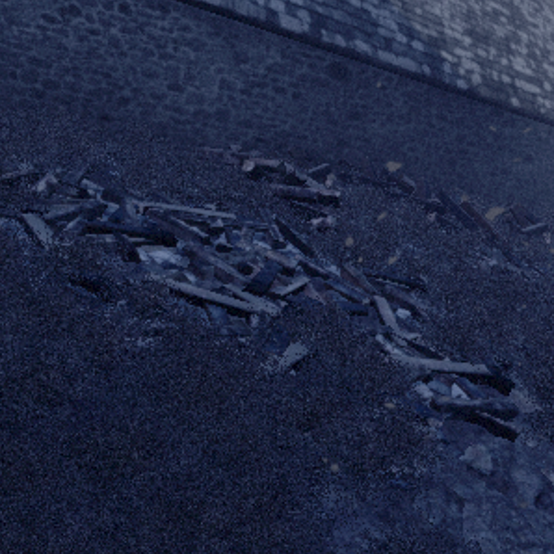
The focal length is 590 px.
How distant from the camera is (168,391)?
496cm

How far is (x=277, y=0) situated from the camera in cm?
1218

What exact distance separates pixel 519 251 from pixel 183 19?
8518 mm

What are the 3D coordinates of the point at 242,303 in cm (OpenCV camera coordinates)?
(-37, 34, 708)

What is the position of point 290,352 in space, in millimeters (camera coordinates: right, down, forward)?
(173, 827, 6363)

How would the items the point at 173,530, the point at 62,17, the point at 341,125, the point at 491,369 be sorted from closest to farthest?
the point at 173,530 → the point at 491,369 → the point at 62,17 → the point at 341,125

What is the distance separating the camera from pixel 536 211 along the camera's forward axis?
17568mm

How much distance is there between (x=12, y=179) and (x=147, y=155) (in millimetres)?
2858

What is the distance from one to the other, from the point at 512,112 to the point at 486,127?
809mm

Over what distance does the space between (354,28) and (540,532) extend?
11.1m

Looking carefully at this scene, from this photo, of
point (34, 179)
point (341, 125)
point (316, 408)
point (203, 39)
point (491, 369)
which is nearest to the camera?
point (316, 408)

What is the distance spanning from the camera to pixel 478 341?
25.6 ft

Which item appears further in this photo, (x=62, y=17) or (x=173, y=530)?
(x=62, y=17)

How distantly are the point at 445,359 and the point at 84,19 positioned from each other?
27.2ft

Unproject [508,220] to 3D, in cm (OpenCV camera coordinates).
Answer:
(581, -139, 1444)

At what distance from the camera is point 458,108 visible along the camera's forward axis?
14.9 meters

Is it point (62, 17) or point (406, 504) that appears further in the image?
point (62, 17)

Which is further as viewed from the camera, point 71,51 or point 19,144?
point 71,51

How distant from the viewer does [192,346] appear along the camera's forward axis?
6.01 m

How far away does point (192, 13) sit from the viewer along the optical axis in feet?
37.6

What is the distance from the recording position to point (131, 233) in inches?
315

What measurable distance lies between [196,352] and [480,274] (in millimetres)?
6293

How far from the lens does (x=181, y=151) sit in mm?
11415
